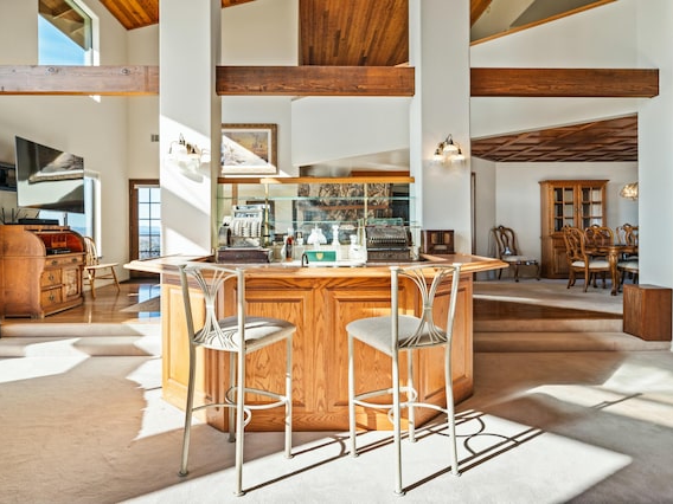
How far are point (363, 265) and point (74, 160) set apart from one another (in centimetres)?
597

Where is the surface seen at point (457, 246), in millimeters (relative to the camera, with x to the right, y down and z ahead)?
(1217, -53, 4823)

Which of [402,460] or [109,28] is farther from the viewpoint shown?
[109,28]

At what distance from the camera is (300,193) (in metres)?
4.81

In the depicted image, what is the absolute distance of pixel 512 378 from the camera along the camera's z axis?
152 inches

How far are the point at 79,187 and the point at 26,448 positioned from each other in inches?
213

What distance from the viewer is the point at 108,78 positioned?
4580mm

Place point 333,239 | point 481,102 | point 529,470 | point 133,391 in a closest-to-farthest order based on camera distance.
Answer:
1. point 529,470
2. point 133,391
3. point 333,239
4. point 481,102

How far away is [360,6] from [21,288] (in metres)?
6.05

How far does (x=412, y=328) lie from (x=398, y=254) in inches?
57.5

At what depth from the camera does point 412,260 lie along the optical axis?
149 inches

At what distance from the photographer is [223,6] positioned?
29.8ft

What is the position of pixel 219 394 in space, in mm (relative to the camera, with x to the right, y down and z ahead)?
(-703, 859, 2836)

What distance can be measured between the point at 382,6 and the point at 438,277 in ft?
20.7

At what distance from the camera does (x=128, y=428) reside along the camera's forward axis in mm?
2840

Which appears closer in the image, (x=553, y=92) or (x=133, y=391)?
(x=133, y=391)

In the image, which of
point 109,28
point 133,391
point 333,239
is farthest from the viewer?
point 109,28

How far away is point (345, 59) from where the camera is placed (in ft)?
30.5

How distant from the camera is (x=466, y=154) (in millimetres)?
4803

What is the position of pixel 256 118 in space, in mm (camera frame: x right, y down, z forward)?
(-1572, -2612, 9271)

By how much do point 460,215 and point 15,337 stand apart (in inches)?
184

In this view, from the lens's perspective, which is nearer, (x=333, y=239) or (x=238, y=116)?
(x=333, y=239)

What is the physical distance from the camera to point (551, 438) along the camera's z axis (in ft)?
9.04
